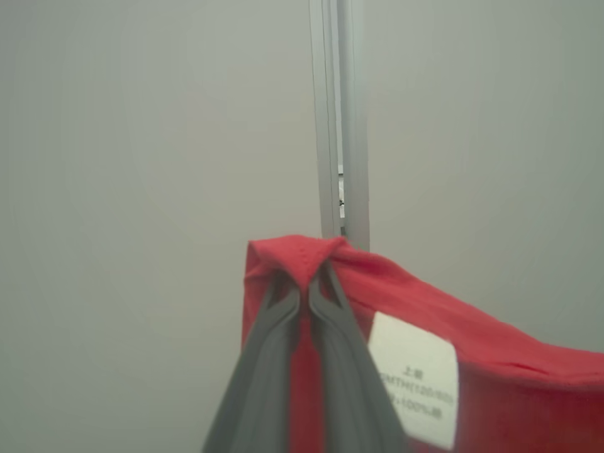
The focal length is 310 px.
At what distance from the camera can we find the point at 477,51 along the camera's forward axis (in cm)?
45.7

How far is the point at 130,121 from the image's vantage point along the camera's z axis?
39.1cm

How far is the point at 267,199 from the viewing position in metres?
0.44

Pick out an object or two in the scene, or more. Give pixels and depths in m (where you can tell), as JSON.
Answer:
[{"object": "grey post", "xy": [355, 126], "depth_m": 0.454}, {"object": "garment", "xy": [533, 397]}, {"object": "white care label", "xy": [413, 378]}]

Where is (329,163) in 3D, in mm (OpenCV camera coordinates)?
(41, -91, 453)

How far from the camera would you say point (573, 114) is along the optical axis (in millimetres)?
503

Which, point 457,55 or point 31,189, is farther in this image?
point 457,55

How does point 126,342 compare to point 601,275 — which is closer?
point 126,342

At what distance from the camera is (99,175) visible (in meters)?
0.39

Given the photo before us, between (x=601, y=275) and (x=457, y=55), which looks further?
(x=601, y=275)

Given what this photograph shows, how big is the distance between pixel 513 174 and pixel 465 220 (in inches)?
4.42

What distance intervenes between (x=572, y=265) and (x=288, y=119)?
580 millimetres

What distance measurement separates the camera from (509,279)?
0.54 meters

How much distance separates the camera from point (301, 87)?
42.5cm

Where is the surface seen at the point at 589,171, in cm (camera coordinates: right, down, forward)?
(51.3, -9.8, 52.9)

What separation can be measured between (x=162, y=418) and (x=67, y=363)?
15.3 cm

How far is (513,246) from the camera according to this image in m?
0.53

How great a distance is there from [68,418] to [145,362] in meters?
0.14
